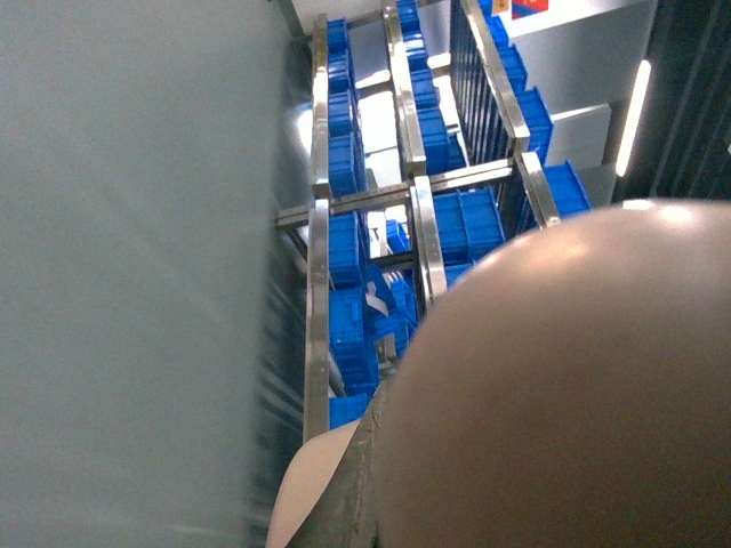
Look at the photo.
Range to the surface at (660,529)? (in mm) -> approx. 46 millimeters
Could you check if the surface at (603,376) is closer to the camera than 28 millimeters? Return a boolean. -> false
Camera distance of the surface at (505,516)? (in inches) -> approx. 2.0 inches
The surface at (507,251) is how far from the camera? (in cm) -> approx. 6.6 centimeters
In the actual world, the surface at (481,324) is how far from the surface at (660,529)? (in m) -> approx. 0.028 meters
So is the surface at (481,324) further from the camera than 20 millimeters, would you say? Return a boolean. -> true
